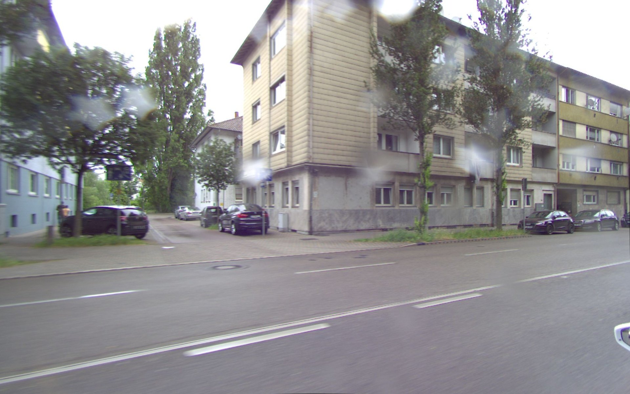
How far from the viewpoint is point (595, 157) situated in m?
32.0

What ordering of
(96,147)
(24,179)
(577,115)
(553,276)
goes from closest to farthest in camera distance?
(553,276)
(96,147)
(24,179)
(577,115)

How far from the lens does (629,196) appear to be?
3639 cm

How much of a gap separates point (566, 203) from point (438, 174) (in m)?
18.7

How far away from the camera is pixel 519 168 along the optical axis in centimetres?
2559

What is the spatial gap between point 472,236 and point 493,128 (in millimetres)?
6427

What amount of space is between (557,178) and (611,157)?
11074 mm

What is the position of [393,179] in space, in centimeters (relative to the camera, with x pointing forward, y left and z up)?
(1938, -458, 117)

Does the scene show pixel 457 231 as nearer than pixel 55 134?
No

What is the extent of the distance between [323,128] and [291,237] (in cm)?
603

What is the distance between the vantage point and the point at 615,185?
34.6 meters

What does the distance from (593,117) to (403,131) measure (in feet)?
78.8

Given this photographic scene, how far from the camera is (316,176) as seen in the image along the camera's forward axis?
658 inches

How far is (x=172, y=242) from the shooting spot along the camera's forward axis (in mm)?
13233

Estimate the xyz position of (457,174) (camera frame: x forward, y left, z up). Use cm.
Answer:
(2234, -967, 163)

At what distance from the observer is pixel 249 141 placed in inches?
958

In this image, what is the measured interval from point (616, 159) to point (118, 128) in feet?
147

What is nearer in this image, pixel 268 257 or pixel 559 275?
pixel 559 275

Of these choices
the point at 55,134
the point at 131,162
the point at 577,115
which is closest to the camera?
the point at 55,134

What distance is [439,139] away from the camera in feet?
69.8

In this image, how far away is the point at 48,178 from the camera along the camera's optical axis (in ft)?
75.7

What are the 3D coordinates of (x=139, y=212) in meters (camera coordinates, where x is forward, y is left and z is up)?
(13.07, 7.18, -0.50)

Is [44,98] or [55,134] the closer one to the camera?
[55,134]
